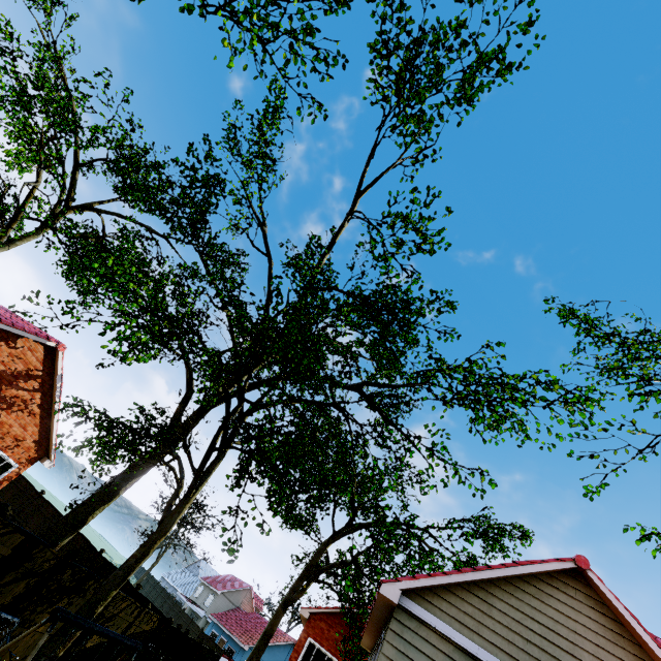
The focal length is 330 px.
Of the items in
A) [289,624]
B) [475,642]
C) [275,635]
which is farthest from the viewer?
[289,624]

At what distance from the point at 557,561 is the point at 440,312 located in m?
11.5

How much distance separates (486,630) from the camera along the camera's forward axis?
8.17 m

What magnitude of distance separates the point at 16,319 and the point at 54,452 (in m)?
6.78

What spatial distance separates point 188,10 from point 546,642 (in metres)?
14.3

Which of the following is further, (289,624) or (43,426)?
(289,624)

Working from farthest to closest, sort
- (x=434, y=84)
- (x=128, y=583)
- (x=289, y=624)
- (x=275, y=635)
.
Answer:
1. (x=289, y=624)
2. (x=275, y=635)
3. (x=128, y=583)
4. (x=434, y=84)

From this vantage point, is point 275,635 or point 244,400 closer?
point 244,400

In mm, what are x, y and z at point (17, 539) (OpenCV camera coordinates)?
(-7676, 5122, 8094)

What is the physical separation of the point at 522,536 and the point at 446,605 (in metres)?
14.2

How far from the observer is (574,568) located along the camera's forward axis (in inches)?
358

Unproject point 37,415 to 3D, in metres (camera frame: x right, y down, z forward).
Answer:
(-13.74, 4.00, 15.51)

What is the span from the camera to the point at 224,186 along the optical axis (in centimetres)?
1126

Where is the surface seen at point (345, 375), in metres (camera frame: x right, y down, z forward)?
(0.59, 1.77, 13.05)

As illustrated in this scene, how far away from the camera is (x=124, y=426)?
10391 mm

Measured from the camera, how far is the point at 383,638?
26.7 ft

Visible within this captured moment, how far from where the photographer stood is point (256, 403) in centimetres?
849

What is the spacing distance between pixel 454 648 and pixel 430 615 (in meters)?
0.77

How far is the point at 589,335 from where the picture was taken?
30.7 ft

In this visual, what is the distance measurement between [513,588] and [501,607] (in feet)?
2.11

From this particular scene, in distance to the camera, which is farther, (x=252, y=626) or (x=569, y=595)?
(x=252, y=626)

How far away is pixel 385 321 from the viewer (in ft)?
61.9

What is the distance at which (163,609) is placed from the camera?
41.6m
